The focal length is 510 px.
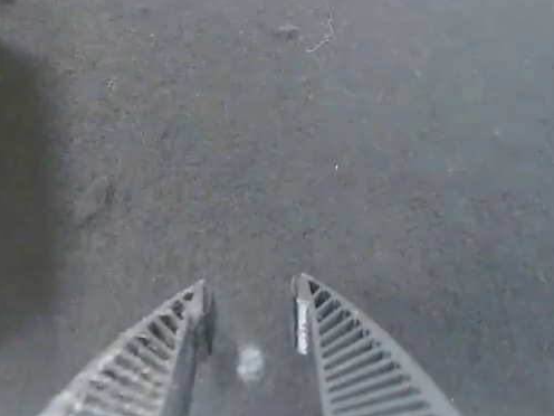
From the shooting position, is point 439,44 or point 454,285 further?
point 439,44

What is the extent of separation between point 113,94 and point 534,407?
198 mm

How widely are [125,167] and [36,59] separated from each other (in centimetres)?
6.8

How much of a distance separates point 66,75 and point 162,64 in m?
0.04

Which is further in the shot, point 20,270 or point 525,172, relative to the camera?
point 525,172

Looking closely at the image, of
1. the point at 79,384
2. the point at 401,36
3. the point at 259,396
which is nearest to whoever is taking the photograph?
the point at 79,384

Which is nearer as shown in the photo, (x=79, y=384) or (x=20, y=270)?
(x=79, y=384)

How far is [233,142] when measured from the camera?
209mm

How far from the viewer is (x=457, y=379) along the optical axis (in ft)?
0.57

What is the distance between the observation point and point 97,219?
185 mm

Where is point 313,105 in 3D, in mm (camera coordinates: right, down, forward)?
(16, -45, 225)

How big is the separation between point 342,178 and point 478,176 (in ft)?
0.19

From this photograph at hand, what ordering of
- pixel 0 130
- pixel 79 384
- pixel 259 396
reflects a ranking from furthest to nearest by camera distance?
pixel 0 130, pixel 259 396, pixel 79 384

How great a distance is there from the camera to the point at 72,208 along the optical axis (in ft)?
0.61

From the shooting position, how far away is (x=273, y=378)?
0.532 ft

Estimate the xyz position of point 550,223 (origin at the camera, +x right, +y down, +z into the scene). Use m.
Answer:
(0.110, 0.006, 0.209)

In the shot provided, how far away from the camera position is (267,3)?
25.2 cm

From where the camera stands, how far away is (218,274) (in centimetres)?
18.0

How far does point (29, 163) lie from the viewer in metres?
0.19

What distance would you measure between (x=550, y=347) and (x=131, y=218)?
6.24 inches

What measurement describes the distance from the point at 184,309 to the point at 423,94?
0.17 meters

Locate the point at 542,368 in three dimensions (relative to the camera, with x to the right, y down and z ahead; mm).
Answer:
(93, 56, 180)

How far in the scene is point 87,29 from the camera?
0.23m
